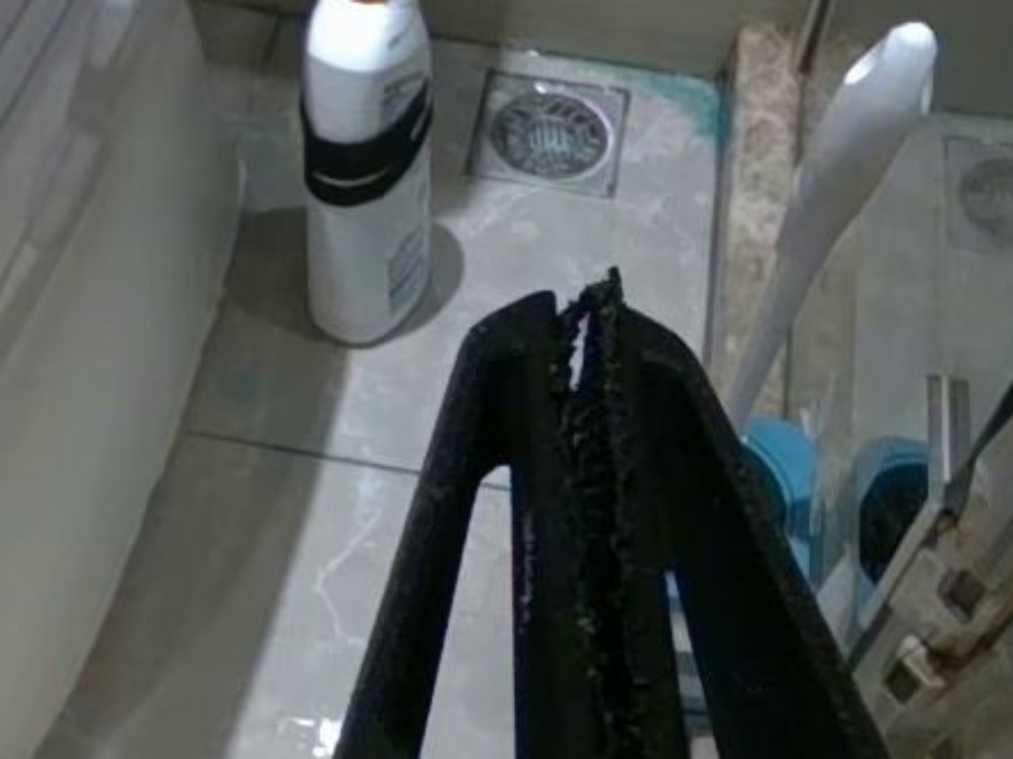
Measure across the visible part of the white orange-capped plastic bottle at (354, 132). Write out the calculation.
Physical size: about 6.2 cm
Opposite edges: (302, 132), (428, 132)
Apparent size = 428 - 302 = 126 px
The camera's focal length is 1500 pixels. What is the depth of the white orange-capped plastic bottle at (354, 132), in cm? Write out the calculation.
Distance = focal length * physical size / apparent size = 1500 * 6.2 / 126 = 73.8 cm
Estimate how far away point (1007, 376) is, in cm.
40.7
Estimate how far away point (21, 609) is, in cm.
68.0
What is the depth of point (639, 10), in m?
0.968
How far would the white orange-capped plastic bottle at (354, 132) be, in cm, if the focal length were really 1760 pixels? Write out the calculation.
Distance = focal length * physical size / apparent size = 1760 * 6.2 / 126 = 86.6 cm
